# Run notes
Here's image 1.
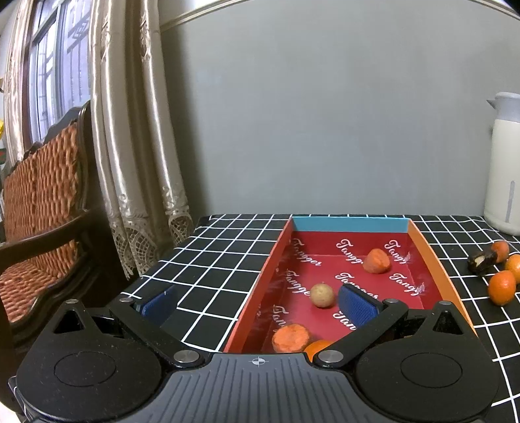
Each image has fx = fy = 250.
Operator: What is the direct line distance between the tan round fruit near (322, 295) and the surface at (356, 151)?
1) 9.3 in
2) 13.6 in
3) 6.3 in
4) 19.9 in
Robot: 2
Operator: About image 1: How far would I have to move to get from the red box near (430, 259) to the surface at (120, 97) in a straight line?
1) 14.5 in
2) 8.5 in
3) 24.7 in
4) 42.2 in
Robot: 3
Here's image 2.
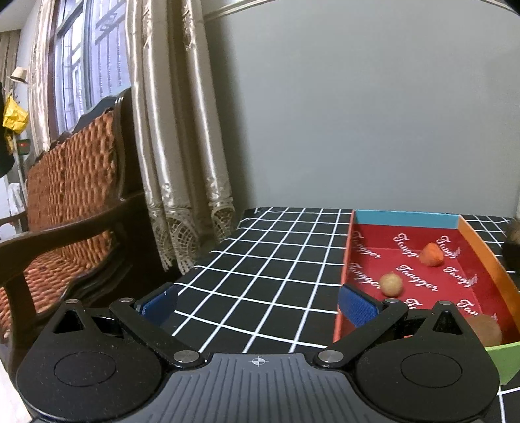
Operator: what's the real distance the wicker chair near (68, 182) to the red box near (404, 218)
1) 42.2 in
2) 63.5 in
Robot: 1
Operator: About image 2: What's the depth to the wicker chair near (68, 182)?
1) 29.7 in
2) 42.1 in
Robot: 1
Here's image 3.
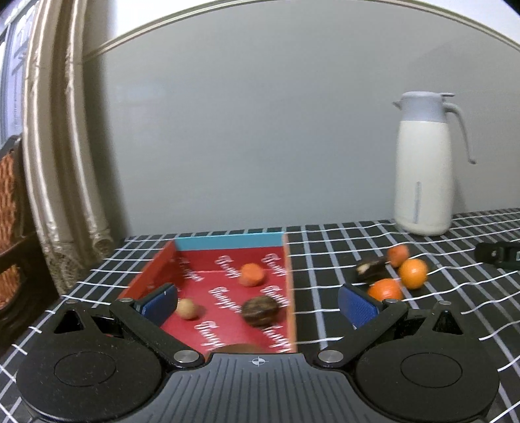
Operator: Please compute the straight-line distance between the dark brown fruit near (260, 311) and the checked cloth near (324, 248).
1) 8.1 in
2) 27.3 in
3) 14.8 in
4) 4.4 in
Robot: 1
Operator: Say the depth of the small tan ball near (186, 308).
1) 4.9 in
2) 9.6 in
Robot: 2
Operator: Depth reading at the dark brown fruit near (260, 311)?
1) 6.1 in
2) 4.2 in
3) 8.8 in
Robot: 3
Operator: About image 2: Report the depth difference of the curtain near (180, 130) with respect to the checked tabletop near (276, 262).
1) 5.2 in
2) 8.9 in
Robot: 2
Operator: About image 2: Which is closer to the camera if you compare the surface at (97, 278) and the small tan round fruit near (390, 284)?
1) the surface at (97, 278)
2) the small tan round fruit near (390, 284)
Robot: 2
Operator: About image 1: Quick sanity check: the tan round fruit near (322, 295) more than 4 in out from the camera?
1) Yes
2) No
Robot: 1
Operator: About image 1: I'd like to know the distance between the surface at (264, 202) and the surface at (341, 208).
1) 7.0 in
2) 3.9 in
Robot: 1
